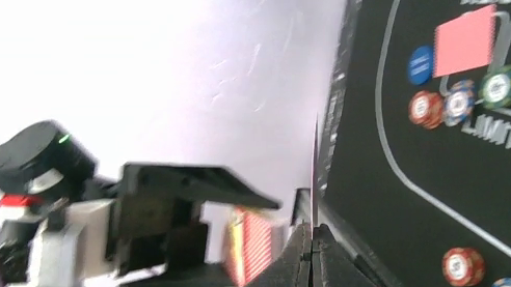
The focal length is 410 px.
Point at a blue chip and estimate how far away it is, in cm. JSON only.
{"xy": [422, 60], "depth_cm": 52.1}
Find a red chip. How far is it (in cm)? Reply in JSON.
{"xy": [463, 264], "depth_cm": 42.2}
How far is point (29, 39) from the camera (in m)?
0.637
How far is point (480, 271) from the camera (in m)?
0.420
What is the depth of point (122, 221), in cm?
31.6
